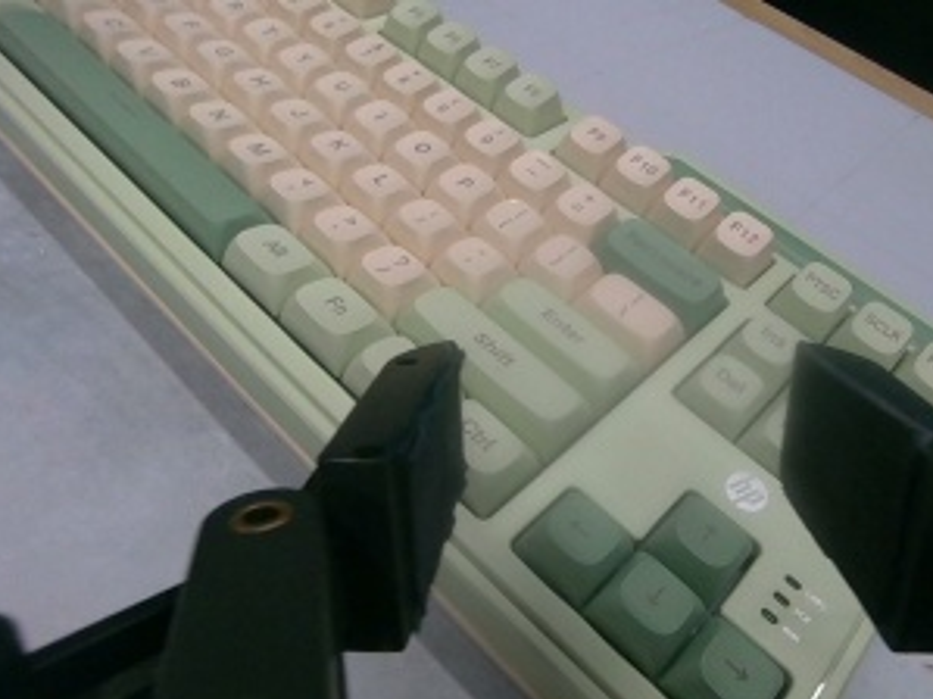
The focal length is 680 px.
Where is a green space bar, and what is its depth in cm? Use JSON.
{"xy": [170, 166], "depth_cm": 17.4}
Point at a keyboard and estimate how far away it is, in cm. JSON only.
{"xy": [347, 185], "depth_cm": 18.6}
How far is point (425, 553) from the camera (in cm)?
8.1
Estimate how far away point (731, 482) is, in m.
0.15
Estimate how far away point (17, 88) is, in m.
0.19
